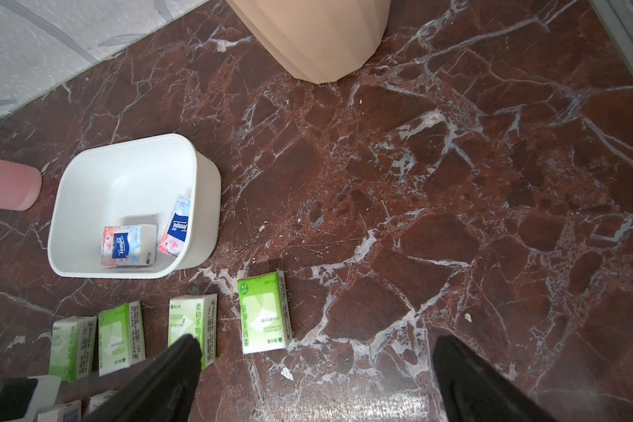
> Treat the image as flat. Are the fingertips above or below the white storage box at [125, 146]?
below
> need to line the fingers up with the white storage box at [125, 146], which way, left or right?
left
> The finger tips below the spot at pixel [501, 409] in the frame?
no
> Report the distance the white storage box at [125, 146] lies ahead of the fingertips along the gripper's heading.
263 mm
